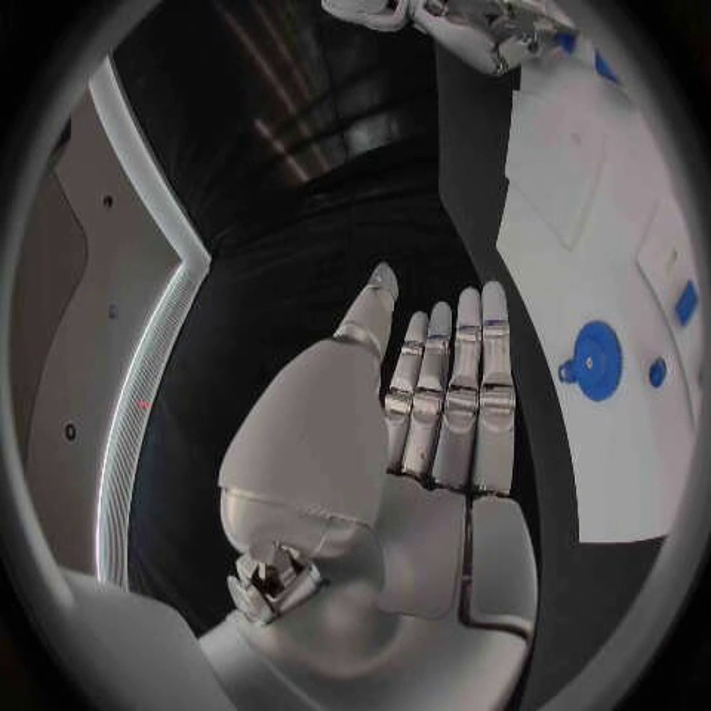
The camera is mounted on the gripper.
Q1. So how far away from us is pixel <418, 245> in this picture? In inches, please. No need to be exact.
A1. The camera is 35 in from pixel <418, 245>.

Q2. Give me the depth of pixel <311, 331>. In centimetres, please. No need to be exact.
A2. That's 84 cm.

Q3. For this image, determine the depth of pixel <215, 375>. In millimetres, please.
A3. The camera is 895 mm from pixel <215, 375>.

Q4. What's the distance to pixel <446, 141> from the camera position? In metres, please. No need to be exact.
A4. 0.39 m or so.

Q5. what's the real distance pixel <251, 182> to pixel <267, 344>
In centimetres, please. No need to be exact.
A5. Looks like 102 cm.

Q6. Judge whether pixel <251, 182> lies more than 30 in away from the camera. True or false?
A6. true

